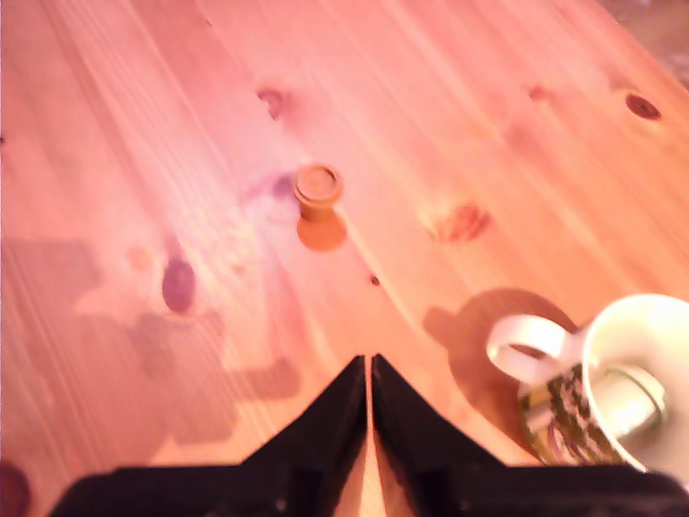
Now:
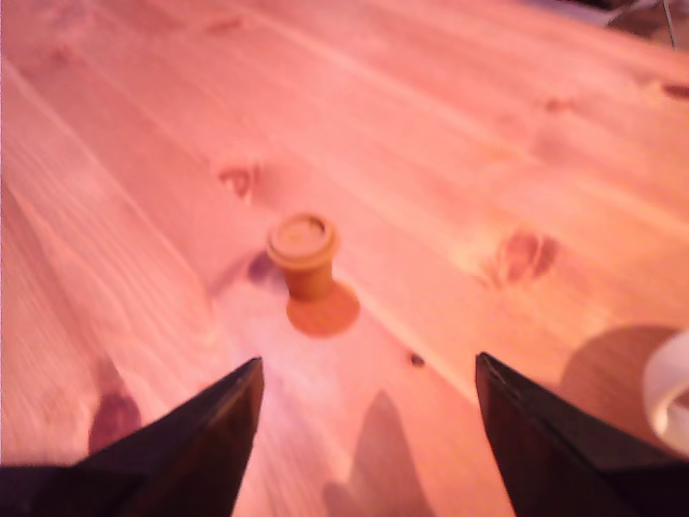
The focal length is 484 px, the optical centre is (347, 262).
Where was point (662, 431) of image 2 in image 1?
[492, 357]
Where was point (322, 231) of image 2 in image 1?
[334, 182]
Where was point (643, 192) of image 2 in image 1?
[567, 192]
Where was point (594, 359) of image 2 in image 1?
[482, 304]
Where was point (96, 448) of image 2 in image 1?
[167, 293]
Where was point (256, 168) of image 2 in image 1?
[289, 93]
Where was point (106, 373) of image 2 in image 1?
[171, 242]
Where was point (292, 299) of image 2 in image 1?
[301, 218]
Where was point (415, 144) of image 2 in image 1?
[418, 103]
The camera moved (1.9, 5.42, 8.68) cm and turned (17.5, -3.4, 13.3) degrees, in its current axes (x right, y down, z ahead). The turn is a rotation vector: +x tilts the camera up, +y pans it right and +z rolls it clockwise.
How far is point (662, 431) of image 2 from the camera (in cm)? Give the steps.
In image 1: (492, 357)
Lens distortion: small
Without the rotation = (492, 357) rotated by (-17.5, 3.4, -13.3) degrees = (580, 482)
Shift in x = 580 - 662 = -82 px
Pixels from centre = 580 - 347 = 233 px
Depth = (focal length · move right - pixels from centre · move ahead) / shift = (484 · 1.9 - 233 · 8.68) / (-82) = (919.6 - 2022.44) / (-82) = -1102.84 / (-82) = 13.4 cm
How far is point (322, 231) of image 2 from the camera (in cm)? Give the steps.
In image 1: (334, 182)
Lens distortion: small
Without the rotation = (334, 182) rotated by (-17.5, 3.4, -13.3) degrees = (362, 332)
Shift in y = 332 - 231 = 101 px
Pixels from centre = 332 - 262 = 70 px
Depth = (focal length · move down - pixels from centre · move ahead) / shift = (484 · 5.42 - 70 · 8.68) / 101 = (2623.28 - 607.6) / 101 = 2015.68 / 101 = 20.0 cm
